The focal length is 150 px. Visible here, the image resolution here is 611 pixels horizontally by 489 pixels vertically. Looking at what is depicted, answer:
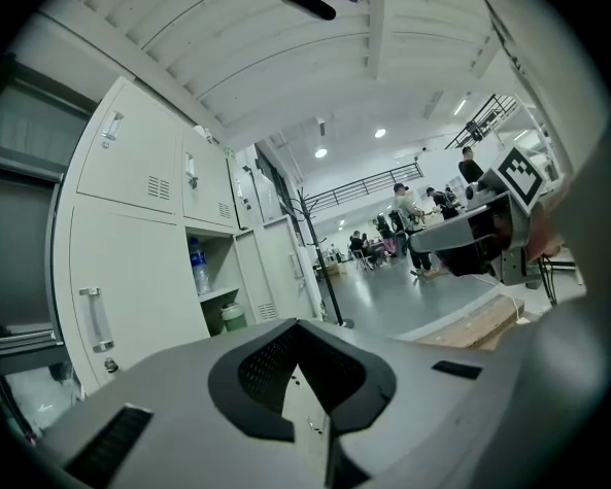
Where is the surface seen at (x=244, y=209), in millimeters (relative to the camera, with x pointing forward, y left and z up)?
(708, 293, 170)

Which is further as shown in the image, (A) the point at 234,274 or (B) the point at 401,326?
(B) the point at 401,326

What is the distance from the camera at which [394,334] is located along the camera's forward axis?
146.5 centimetres

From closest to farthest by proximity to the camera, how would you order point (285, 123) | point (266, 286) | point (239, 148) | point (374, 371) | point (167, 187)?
point (374, 371) < point (167, 187) < point (266, 286) < point (285, 123) < point (239, 148)

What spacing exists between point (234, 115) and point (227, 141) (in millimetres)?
292

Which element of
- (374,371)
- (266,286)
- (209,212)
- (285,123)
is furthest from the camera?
(285,123)

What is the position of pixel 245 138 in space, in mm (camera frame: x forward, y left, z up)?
(1443, 650, 1176)

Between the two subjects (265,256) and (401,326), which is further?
(401,326)

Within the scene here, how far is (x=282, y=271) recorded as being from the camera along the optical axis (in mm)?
593

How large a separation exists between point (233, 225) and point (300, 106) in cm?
146.3

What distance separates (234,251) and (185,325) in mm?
385

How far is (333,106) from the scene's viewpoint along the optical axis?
128.4cm

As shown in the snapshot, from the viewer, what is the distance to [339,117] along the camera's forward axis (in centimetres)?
343.1

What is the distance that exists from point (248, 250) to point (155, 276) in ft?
1.24

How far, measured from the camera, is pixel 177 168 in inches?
15.13

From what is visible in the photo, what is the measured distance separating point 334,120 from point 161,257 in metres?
4.81

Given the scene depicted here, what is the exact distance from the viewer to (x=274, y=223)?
1.985 feet

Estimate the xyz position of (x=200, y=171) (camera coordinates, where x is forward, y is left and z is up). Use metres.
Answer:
(0.493, 0.403, 0.283)

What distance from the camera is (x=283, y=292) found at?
1.921ft

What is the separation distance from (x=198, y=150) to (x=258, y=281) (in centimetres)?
60.0

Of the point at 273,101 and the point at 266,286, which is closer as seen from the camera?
the point at 266,286

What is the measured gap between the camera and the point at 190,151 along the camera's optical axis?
0.45 m

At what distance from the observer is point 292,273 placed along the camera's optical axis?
1.928 feet
